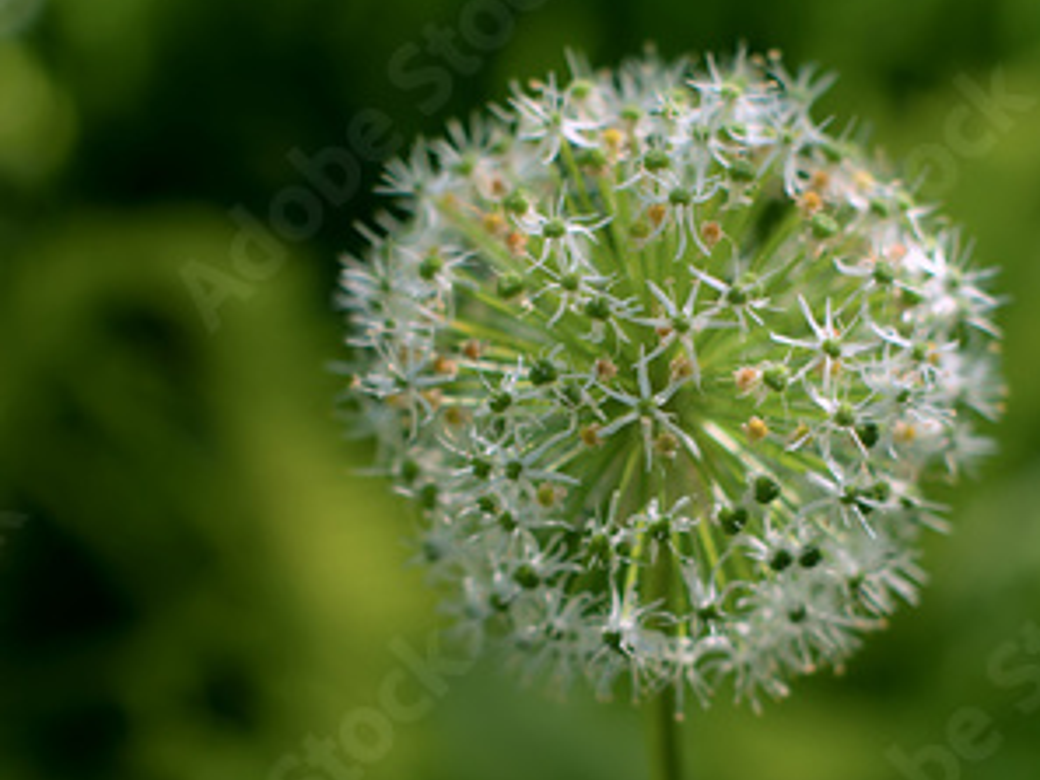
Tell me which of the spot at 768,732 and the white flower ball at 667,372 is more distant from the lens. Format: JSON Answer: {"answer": "spot at 768,732"}
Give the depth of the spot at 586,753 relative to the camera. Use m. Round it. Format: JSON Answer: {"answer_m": 0.39}
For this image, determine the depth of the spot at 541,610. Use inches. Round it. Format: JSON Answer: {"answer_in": 11}
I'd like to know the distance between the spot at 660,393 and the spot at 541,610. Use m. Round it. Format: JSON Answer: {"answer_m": 0.03}
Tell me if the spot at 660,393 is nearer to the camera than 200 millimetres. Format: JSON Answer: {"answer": false}
